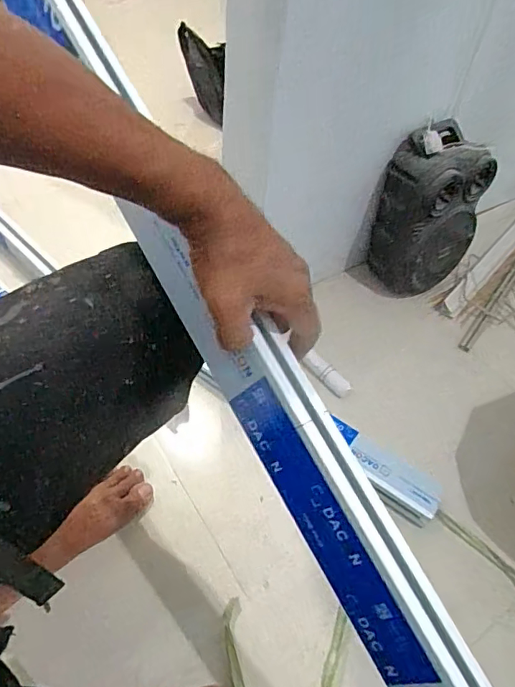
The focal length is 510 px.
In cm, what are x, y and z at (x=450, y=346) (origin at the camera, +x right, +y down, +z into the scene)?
(36.7, 0.5, 96.8)

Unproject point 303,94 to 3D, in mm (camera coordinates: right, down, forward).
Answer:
(75, -402, 818)

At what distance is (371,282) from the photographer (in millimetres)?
1039

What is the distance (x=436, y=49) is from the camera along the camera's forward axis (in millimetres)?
778

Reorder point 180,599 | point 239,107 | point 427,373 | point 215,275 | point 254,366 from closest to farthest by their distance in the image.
point 215,275 < point 254,366 < point 180,599 < point 239,107 < point 427,373

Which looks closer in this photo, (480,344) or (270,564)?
(270,564)

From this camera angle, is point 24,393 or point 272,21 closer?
point 24,393

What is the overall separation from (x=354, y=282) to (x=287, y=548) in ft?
1.827

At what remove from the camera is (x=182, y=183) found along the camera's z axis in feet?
1.075

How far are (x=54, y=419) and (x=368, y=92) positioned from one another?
2.334 feet

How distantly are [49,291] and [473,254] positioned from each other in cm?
94.6

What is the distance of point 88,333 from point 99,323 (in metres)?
0.012

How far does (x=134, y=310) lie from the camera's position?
0.433m

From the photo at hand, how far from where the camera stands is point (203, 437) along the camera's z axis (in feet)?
2.739

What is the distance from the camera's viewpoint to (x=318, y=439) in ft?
1.239

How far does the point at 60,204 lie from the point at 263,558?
41.80 inches

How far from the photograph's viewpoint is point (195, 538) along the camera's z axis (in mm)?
727

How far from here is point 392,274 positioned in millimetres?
1012

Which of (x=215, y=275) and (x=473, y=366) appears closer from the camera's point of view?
(x=215, y=275)

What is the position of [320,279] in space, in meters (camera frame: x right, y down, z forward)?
(0.129, -0.132, 1.042)

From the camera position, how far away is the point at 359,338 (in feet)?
3.282

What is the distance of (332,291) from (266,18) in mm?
504

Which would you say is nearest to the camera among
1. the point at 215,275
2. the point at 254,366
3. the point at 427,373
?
the point at 215,275
